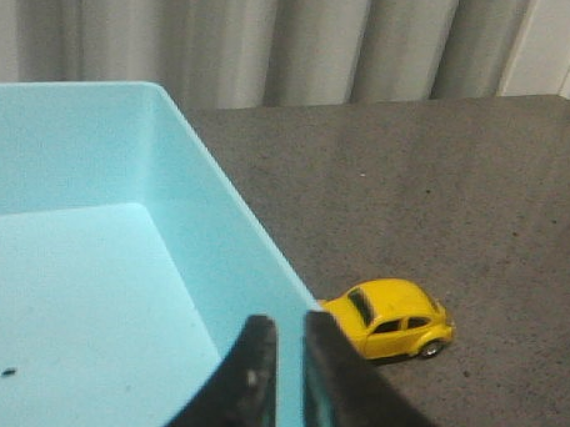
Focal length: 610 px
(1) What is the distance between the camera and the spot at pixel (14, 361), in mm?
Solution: 344 millimeters.
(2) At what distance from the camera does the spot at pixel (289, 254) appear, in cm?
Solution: 48.5 centimeters.
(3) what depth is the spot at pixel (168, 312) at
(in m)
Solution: 0.397 meters.
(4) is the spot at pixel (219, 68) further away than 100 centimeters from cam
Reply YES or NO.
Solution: NO.
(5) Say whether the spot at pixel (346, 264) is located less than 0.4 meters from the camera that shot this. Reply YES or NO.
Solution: NO.
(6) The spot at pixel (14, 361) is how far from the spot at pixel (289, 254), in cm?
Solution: 21.4 centimeters.
